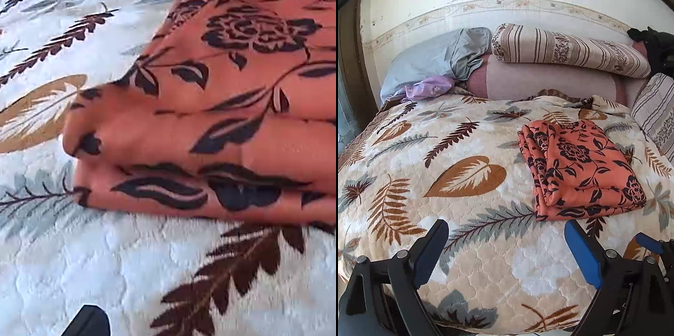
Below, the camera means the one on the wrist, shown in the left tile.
**Question:** I want to know how far point [313, 332] is from the camera.
**Answer:** approximately 13.2 centimeters

**Question:** I want to know how far point [184, 57] is from the camera.
**Answer:** approximately 21.5 centimeters

**Question:** I want to know how far point [37, 168] is from the camera.
**Answer:** approximately 26.7 centimeters

**Question:** I want to know how far point [150, 120] is from the camera.
**Answer:** approximately 17.4 centimeters

**Question:** I want to know how far point [127, 171] is from the camera.
**Answer:** approximately 19.2 centimeters

**Question:** I want to know how far point [233, 297] is from the camera.
**Answer:** approximately 15.4 centimeters

